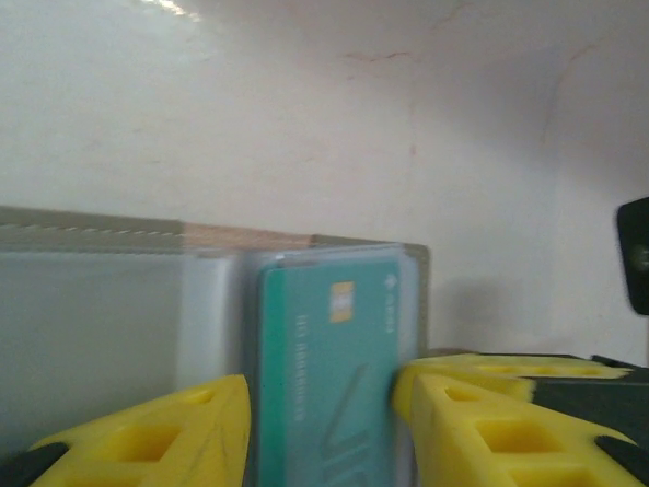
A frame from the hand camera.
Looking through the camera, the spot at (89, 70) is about 3.3 inches away.
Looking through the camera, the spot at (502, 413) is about 2.8 inches away.
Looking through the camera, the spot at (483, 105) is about 7.8 inches away.
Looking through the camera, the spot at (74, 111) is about 3.3 inches away.
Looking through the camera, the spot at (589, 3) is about 11.9 inches away.
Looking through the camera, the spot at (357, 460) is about 5.2 inches away.
